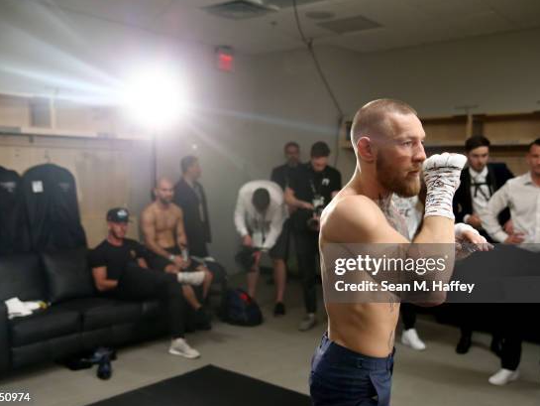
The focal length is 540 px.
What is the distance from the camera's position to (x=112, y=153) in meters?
5.20

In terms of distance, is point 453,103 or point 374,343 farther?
point 453,103

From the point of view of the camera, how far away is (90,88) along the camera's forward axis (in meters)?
5.14

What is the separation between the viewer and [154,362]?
3697 mm

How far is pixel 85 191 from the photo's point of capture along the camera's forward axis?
16.4 ft

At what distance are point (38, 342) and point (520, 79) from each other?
16.4 feet

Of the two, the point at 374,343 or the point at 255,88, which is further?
the point at 255,88

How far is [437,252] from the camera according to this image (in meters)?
1.26

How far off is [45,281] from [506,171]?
358 centimetres

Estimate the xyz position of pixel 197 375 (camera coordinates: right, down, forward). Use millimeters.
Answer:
(-450, 1071, 3337)

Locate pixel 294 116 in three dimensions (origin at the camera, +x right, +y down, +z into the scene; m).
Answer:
(0.31, -1.07, 6.67)

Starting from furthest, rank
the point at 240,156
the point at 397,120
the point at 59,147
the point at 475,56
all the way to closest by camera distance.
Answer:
1. the point at 240,156
2. the point at 475,56
3. the point at 59,147
4. the point at 397,120

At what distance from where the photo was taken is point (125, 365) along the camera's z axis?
12.0 feet

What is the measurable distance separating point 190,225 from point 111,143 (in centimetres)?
111

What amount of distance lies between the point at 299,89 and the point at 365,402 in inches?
218

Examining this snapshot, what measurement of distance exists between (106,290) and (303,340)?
157 cm

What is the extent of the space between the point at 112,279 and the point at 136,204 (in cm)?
162

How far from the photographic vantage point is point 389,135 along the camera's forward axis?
4.29 feet

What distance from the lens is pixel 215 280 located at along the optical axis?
4.83 meters

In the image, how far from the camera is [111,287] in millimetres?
4042

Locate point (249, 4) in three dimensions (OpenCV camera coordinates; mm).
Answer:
(-180, -1714, 4651)

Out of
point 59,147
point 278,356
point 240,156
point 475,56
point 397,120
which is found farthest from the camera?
point 240,156

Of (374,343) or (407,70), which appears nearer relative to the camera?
(374,343)
